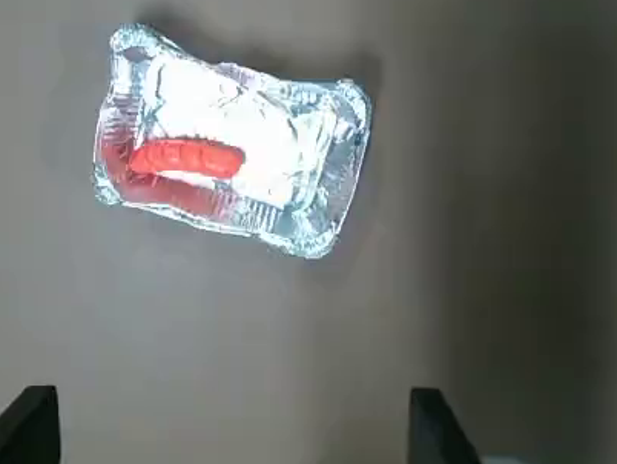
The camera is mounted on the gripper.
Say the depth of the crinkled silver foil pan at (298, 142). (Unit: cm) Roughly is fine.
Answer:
52 cm
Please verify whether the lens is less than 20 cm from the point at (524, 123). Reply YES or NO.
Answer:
NO
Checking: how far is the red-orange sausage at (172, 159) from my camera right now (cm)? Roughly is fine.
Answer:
53 cm
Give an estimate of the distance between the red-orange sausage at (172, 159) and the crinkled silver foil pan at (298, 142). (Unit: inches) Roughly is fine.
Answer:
4 in
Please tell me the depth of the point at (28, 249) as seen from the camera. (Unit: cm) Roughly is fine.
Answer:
56 cm
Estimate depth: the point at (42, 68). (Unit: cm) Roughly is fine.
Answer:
52 cm
